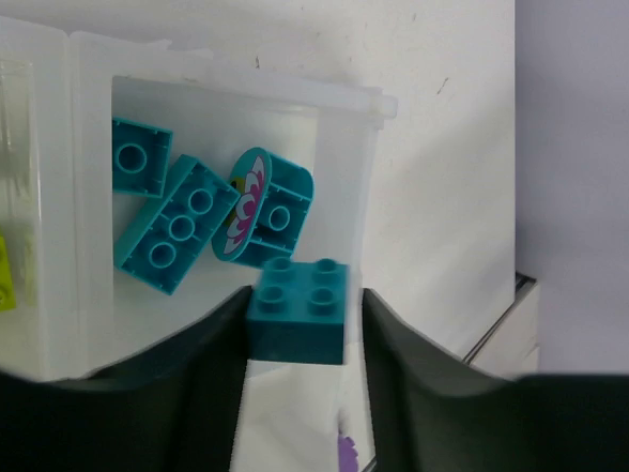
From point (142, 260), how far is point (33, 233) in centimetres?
7.7

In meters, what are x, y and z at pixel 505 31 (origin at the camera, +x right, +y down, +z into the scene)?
(0.177, -0.189, 0.383)

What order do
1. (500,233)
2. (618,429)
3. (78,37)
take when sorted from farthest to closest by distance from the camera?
(500,233)
(78,37)
(618,429)

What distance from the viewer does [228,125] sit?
0.232m

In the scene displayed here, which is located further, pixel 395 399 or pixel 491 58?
pixel 491 58

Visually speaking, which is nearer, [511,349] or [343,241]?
[343,241]

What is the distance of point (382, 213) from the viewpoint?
1.114 ft

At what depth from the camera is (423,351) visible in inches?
3.45

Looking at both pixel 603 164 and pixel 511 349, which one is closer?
pixel 603 164

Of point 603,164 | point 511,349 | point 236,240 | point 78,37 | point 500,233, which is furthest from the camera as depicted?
point 511,349

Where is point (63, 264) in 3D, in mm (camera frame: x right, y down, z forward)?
(-77, 9, 128)

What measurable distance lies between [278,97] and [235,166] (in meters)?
0.074

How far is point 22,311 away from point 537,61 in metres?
0.482

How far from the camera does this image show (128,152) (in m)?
0.182

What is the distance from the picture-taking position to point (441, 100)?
34.9 cm

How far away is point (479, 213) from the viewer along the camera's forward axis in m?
0.442

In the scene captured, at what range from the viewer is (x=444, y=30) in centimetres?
32.8

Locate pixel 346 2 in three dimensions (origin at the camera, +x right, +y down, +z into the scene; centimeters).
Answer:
(2.0, -14.6, 26.1)

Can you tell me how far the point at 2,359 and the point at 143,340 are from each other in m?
0.064

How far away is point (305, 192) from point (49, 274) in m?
0.132

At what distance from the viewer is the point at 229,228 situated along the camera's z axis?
218mm

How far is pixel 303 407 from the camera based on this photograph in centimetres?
31.0

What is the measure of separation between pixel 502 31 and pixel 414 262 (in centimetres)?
22.7
